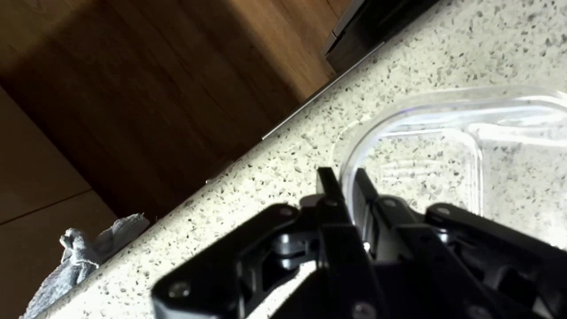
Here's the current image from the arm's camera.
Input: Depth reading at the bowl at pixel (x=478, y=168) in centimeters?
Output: 23.4
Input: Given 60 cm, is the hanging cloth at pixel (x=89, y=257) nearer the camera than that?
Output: yes
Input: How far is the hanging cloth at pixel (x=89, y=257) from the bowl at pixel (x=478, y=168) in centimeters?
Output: 35.3
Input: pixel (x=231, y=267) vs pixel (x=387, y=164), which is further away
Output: pixel (x=387, y=164)
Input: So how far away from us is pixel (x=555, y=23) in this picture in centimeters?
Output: 22.0
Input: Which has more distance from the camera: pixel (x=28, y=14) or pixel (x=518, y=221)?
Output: pixel (x=28, y=14)
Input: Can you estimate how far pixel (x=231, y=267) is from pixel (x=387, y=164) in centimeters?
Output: 16.8
